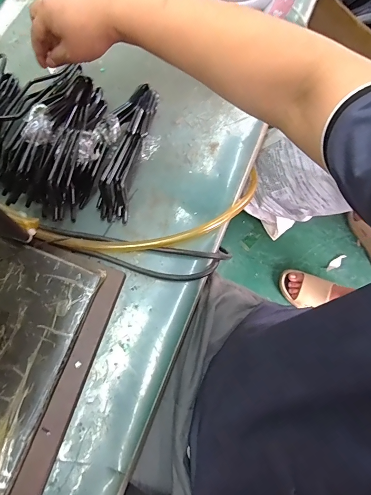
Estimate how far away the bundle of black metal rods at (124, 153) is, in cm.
47.1
